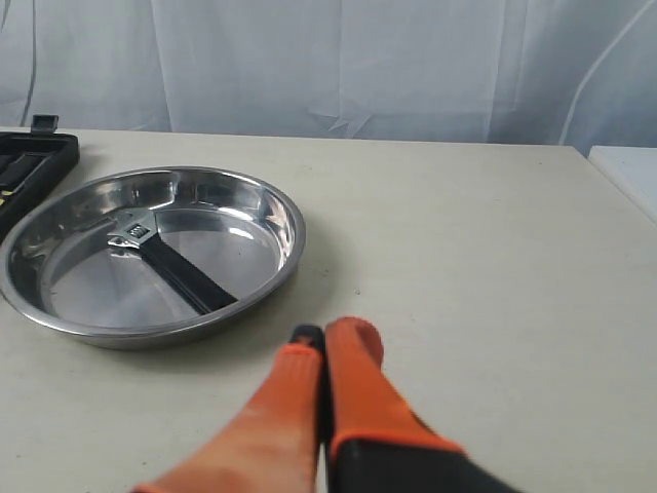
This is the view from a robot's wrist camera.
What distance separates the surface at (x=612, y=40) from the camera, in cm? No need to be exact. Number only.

69

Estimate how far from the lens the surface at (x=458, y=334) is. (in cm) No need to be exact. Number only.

38

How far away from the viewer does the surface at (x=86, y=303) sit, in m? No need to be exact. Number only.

0.39

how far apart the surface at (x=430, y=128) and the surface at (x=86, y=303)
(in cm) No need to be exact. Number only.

52

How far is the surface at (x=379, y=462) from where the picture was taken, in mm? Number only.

65

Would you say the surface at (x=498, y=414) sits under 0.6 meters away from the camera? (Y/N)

Y

